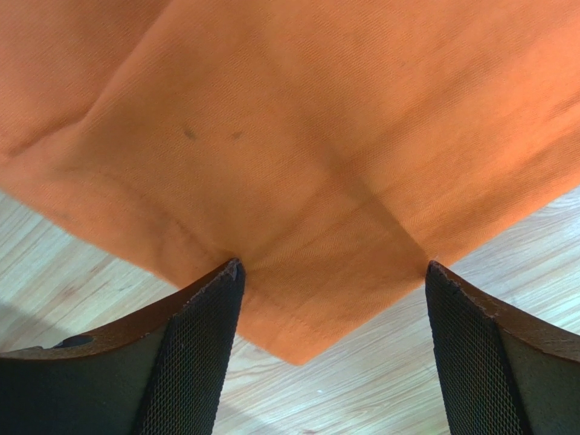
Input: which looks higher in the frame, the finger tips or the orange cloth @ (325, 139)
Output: the orange cloth @ (325, 139)
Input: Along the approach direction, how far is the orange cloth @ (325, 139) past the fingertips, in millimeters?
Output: 20
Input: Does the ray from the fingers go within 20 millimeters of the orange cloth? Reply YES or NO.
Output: NO
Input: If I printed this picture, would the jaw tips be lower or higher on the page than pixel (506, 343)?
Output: higher
